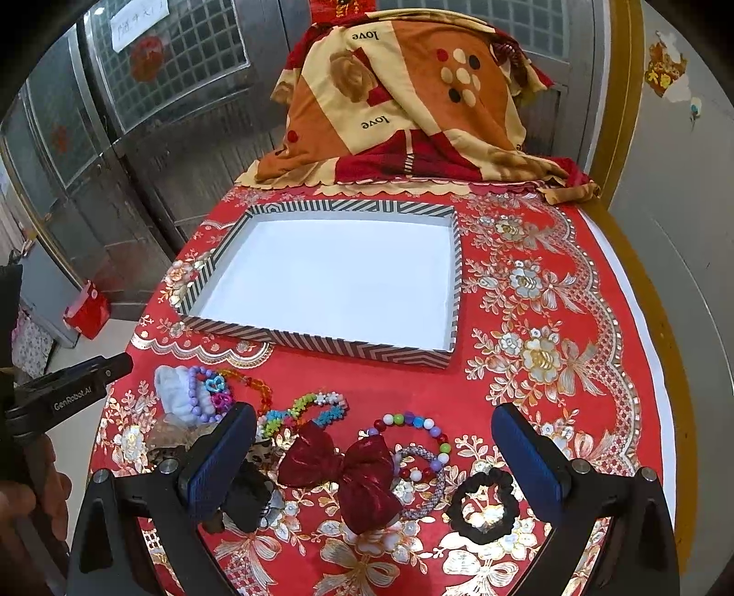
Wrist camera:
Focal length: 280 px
Operator: How long would a straight line from the bare tray near (367, 350) to the point at (538, 469) be?
Robot: Around 20.0 cm.
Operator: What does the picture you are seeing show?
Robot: It shows hair accessories and beaded bracelets lying on a red floral tablecloth in front of an empty box with a striped rim.
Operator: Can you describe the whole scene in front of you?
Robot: I see a table covered with a red floral cloth, with an empty white box with a striped rim on it and a patterned blanket draped over something behind it. In front of the box are colourful beaded bracelets, hair ties and a dark red bow, with my two gripper fingers near them. There are grey metal doors with glass panels in the background, and part of a hand and another black device at the left edge.
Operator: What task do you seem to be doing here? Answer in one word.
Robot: Tidying
